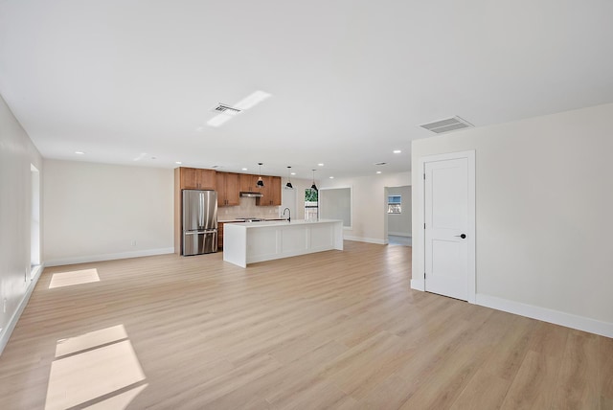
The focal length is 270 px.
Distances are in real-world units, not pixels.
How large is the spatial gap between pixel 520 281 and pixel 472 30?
3137 millimetres

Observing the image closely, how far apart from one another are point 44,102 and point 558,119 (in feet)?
18.5

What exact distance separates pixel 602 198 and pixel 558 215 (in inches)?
15.3

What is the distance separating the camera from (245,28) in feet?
5.28

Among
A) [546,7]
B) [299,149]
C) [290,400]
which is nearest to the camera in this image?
[546,7]

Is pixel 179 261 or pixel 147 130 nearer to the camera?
pixel 147 130

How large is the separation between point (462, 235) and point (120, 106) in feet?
15.0

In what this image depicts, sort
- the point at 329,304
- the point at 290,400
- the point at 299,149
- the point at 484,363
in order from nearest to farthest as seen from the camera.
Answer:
the point at 290,400 < the point at 484,363 < the point at 329,304 < the point at 299,149

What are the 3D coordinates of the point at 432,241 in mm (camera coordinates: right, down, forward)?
(1958, 573, 4133)

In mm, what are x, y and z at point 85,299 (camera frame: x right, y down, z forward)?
(-3208, 1371, 3863)

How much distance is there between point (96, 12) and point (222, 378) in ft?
8.42

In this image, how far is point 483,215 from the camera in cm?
363

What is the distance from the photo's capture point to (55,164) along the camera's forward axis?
5.99m

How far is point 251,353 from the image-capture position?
246cm

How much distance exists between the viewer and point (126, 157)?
5.77 meters

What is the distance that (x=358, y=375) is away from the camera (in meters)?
2.15

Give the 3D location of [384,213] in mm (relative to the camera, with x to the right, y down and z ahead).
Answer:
(2702, 282, 9203)

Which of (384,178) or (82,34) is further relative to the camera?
(384,178)

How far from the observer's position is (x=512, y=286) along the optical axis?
3.40m

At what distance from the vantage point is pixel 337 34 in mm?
1665

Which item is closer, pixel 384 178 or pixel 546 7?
pixel 546 7

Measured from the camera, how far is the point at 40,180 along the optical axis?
5.43 meters

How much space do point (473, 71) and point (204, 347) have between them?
3400 millimetres
